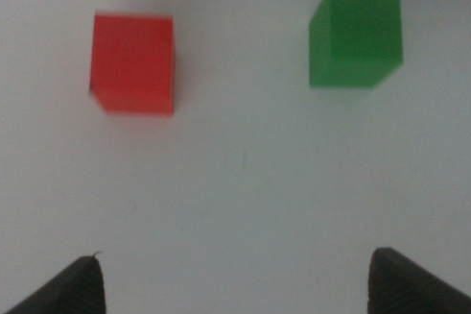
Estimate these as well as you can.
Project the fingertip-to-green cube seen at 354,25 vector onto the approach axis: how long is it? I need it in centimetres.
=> 18.9 centimetres
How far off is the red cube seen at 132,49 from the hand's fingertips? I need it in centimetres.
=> 19.3 centimetres
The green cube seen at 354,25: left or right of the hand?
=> right
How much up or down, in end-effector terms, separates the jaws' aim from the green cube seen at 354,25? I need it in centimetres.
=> up by 5.6 centimetres
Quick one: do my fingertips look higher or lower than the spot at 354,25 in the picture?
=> lower
